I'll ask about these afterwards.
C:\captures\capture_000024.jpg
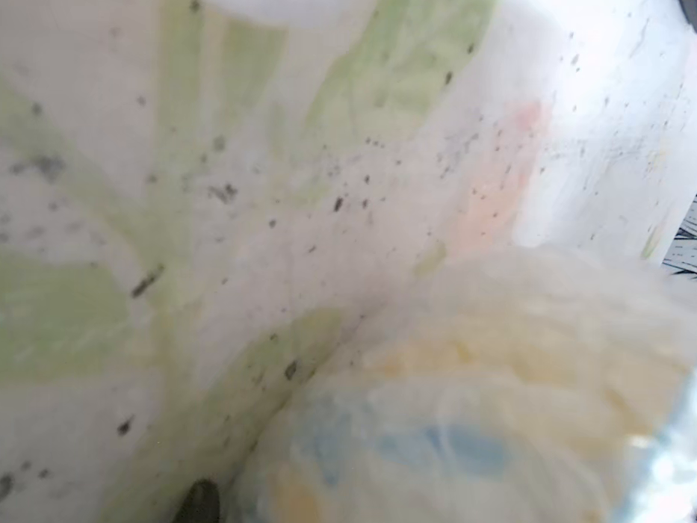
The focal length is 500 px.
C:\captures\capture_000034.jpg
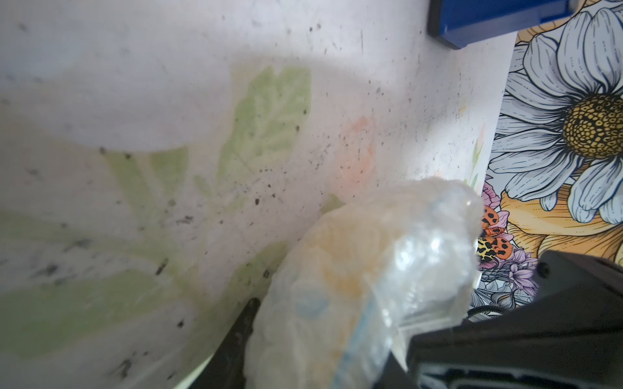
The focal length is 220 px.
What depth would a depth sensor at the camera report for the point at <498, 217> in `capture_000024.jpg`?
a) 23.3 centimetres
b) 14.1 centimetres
b
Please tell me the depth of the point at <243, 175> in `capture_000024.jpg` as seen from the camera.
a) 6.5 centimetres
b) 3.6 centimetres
a
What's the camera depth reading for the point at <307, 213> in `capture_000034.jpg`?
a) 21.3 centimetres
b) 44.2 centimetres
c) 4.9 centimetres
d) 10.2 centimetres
d
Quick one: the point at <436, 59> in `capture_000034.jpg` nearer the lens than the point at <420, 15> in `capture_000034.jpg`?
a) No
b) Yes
a
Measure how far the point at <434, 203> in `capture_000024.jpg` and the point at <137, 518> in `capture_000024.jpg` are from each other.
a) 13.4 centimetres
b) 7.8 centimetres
b
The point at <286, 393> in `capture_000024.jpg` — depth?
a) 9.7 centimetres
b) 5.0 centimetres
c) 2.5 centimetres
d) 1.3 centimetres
a
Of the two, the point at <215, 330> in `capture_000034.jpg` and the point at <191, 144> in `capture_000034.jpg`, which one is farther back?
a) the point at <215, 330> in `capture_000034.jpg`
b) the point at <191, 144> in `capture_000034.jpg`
a
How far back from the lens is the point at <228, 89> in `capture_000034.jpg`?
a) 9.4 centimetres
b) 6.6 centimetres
b
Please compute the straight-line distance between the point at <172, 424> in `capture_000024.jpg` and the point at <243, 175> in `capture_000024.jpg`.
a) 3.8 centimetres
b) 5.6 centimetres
a
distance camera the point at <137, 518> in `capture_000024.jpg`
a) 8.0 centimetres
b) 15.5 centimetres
a
